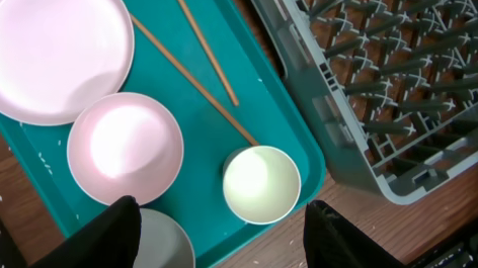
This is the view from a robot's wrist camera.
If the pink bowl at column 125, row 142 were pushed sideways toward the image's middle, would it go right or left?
Right

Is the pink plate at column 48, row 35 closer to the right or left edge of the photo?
Left

